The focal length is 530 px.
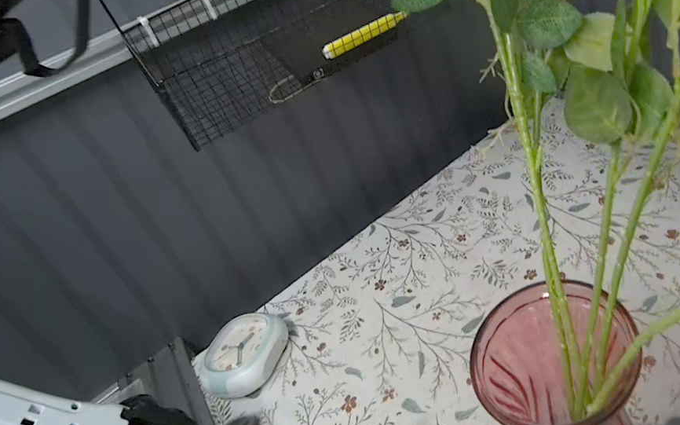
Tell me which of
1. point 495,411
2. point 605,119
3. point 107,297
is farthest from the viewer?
point 107,297

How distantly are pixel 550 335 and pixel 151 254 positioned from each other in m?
0.597

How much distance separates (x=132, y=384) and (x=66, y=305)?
0.132 metres

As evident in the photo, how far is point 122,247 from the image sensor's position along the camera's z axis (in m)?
0.781

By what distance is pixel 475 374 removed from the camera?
1.028 feet

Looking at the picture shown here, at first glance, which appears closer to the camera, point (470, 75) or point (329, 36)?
point (329, 36)

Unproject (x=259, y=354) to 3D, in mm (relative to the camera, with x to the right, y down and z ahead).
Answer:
(-86, 156, 703)

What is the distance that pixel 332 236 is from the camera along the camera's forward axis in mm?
911

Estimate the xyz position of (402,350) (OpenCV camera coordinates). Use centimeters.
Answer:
(7.9, 14.8, 63.9)

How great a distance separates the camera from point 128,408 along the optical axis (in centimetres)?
51.6

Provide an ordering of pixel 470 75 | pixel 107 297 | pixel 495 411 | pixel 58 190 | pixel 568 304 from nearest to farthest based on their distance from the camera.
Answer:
1. pixel 495 411
2. pixel 568 304
3. pixel 58 190
4. pixel 107 297
5. pixel 470 75

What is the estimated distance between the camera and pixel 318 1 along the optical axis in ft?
2.436

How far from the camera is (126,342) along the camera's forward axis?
2.723 feet

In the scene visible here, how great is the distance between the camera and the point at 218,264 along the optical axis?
2.772ft

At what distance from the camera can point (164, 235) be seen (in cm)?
79.8

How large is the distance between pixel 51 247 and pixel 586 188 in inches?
27.10

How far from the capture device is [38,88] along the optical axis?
2.178ft

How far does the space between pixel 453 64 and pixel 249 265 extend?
455mm

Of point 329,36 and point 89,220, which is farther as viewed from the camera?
point 89,220

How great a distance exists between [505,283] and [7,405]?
473 millimetres

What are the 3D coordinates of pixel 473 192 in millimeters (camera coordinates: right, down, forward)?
(210, -31, 799)

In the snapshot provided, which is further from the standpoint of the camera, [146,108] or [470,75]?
[470,75]

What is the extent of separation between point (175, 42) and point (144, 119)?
10.3 cm
